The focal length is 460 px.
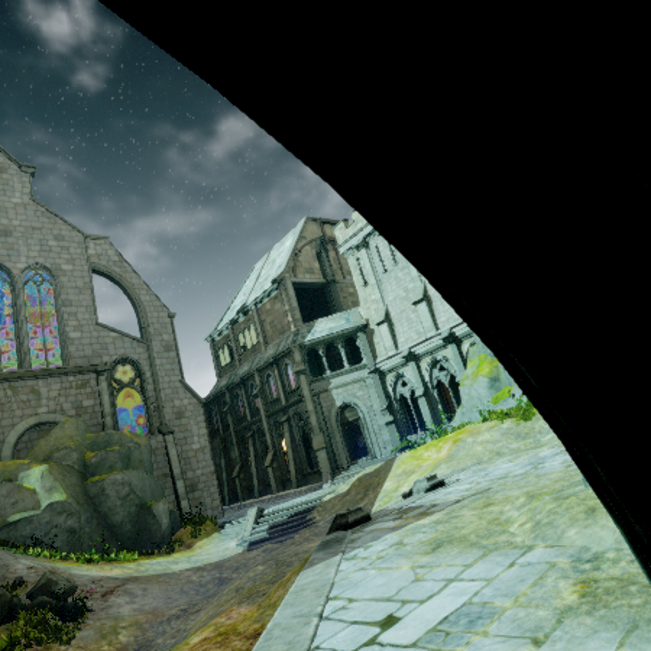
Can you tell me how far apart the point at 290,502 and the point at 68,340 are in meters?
16.6

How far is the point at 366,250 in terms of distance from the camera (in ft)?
104

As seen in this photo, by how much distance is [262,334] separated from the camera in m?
37.1

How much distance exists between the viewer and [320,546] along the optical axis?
9853 millimetres

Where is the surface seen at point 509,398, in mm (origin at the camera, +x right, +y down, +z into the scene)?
(8439, 3321, 20830)

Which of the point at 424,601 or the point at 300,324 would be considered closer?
the point at 424,601

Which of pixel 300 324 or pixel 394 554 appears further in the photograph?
pixel 300 324

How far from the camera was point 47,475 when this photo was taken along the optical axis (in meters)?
21.9

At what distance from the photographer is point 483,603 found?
4425mm

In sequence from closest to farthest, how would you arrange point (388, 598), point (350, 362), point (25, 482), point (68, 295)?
1. point (388, 598)
2. point (25, 482)
3. point (68, 295)
4. point (350, 362)

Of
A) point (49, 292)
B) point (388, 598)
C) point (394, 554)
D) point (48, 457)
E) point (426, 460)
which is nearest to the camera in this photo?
point (388, 598)

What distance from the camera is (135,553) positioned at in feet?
70.9

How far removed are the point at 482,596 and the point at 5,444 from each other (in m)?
27.4

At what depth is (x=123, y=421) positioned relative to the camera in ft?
114

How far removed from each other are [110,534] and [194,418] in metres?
10.0

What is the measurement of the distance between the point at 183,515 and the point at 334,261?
72.5 ft

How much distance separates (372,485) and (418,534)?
1270cm

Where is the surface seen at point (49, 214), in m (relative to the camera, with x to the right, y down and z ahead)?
(-18.09, -7.33, 31.20)

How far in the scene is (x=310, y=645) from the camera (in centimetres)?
476

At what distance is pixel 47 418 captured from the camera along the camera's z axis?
26526mm

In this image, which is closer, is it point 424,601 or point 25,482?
point 424,601

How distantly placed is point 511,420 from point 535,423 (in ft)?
3.51

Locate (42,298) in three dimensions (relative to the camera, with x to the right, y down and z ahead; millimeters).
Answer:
(-20538, -1989, 34780)
